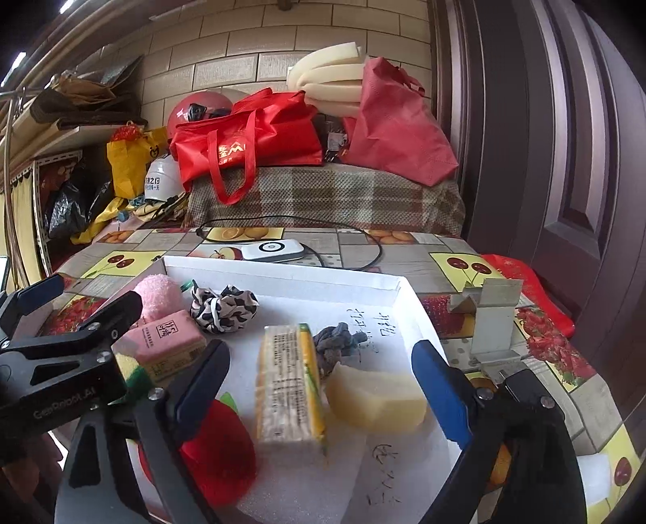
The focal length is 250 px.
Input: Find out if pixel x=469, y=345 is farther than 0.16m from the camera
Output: Yes.
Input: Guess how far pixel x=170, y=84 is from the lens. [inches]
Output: Estimated at 26.1in.
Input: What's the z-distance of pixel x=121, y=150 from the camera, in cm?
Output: Maybe 54.1cm.
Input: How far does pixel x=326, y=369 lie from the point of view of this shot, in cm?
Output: Somewhere near 16.2cm.
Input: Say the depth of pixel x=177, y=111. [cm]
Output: Pixel x=177, y=111 sits about 57.2cm away.
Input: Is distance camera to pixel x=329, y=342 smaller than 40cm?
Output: Yes.
